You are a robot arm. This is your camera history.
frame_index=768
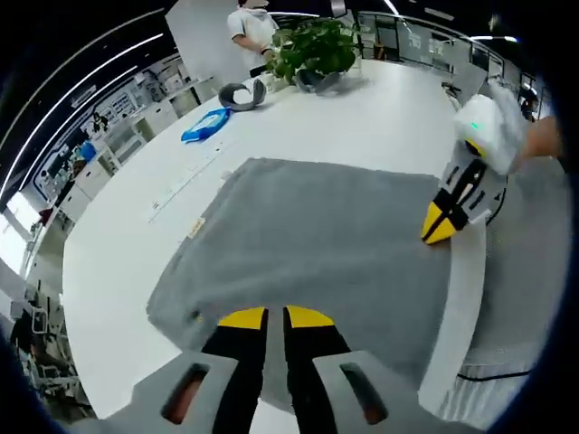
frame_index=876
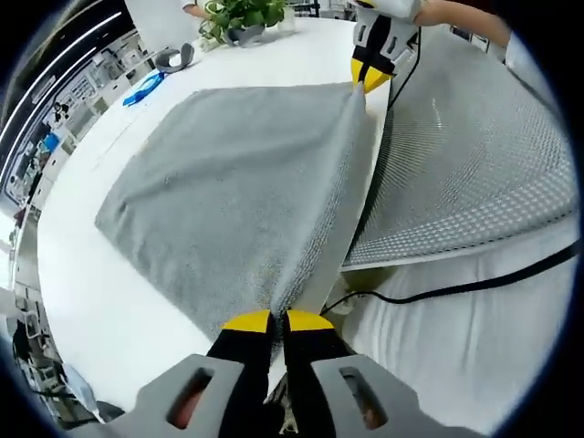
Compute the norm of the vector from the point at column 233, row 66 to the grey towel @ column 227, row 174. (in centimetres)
40.5

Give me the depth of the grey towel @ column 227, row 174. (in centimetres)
19.6

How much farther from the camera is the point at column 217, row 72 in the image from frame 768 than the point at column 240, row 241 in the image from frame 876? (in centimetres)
209.7

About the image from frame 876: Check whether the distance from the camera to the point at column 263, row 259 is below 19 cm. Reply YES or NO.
YES

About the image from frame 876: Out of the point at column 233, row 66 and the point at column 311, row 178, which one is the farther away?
point at column 233, row 66

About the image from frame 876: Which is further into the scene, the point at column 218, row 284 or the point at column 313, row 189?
point at column 313, row 189

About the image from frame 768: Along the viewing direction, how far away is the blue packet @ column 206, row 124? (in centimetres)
52.2

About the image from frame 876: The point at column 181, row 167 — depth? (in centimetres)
20.8

